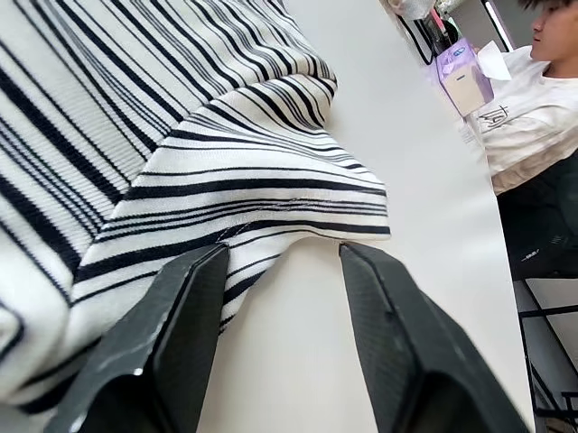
By my estimate, the small lilac box near (463,82) is fifty-four centimetres from the camera.
By my estimate, the spot at (159,207) is nine centimetres from the camera.
By my estimate, the sleeve near (272,194) is eleven centimetres from the camera.
By my estimate, the spot at (537,132) is seventy centimetres from the camera.
By my estimate, the spot at (237,86) is thirteen centimetres from the camera.
By my estimate, the spot at (467,92) is fifty-six centimetres from the camera.
Looking through the camera, the spot at (208,248) is about nine centimetres away.
By my estimate, the spot at (218,198) is ten centimetres from the camera.
